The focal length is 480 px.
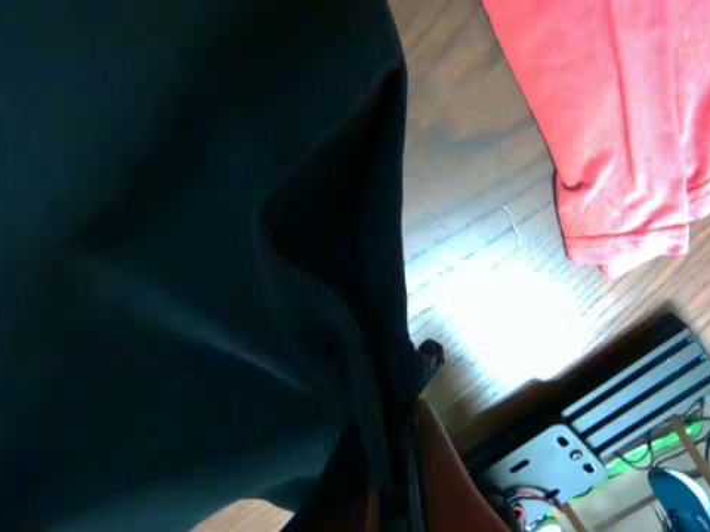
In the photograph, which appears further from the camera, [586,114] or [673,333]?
[673,333]

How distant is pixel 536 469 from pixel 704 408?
4.526 ft

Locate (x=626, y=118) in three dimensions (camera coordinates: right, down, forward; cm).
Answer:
(15.3, -8.3, 25.8)

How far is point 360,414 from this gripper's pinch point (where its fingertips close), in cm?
1.4

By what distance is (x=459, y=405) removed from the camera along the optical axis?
0.34 metres

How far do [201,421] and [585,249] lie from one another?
0.770 feet

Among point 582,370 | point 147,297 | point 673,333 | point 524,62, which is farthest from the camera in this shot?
point 582,370

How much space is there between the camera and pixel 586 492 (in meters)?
0.34

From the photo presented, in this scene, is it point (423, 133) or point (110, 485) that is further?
point (423, 133)

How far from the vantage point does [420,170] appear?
10.90 inches

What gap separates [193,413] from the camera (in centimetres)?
21.4

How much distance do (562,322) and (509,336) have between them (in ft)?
0.12

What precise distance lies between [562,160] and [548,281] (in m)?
0.08

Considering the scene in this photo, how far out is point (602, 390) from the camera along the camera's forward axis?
0.31 m

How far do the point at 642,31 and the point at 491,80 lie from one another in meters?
0.08

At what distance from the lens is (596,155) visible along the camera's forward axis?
0.27 metres

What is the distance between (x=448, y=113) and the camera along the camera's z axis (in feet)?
0.87

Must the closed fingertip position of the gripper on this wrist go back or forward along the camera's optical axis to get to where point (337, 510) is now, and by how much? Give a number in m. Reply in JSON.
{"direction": "back", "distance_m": 0.037}

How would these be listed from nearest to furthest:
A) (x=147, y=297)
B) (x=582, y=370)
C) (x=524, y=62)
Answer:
(x=147, y=297) < (x=524, y=62) < (x=582, y=370)

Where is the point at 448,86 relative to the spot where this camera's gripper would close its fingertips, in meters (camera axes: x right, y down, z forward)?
(0.045, -0.133, 0.164)

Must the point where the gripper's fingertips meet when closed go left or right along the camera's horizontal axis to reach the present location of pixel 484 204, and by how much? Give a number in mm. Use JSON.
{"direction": "right", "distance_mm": 72}

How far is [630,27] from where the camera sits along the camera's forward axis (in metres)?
0.24

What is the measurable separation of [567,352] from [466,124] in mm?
175

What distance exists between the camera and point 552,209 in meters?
0.28

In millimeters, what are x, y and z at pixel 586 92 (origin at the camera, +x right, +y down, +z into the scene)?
(127, -96, 253)

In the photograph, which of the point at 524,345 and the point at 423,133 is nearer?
the point at 423,133

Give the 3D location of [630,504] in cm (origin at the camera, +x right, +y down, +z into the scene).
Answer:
(87.3, 75.6, 144.6)
